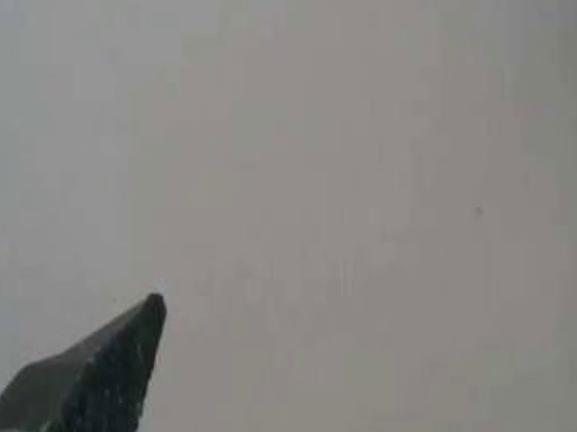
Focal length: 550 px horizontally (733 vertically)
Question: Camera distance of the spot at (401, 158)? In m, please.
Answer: 0.400 meters

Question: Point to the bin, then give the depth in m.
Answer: Not in this picture

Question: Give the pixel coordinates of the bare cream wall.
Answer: (342, 128)

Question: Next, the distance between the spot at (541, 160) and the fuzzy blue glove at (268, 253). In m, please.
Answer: Not visible

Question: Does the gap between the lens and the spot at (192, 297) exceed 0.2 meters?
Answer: Yep

